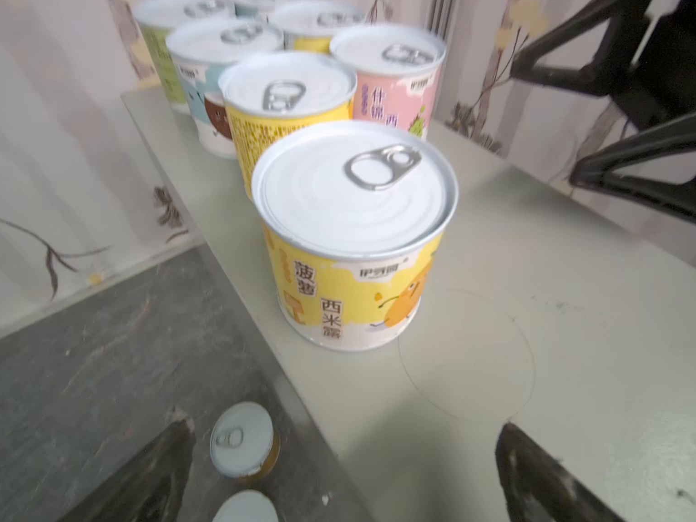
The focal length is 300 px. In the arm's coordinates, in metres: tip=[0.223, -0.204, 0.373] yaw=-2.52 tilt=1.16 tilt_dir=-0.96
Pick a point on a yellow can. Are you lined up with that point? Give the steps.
Yellow can: pixel (353, 237)
Going straight down, the gripper lands at: (339, 453)
Error right in the picture ≈ 0.004 m
Error up in the picture ≈ 0.046 m
Picture right, in the arm's axes = (cos(yaw), sin(yaw)) = (cos(-2.52), sin(-2.52)) = (-0.813, -0.582)
Picture up, in the arm's axes = (-sin(yaw), cos(yaw)) = (0.582, -0.813)
Move = error right × picture right + error up × picture up = 0.004 × (-0.813, -0.582) + 0.046 × (0.582, -0.813) = (0.024, -0.040) m
Target = tip + move = (0.223, -0.204) + (0.024, -0.040) = (0.247, -0.244) m
Length of the move = √(0.024² + (-0.040)²) = 0.047 m
Lined up (within 0.02 m)? 0.047 ≥ 0.02, so no
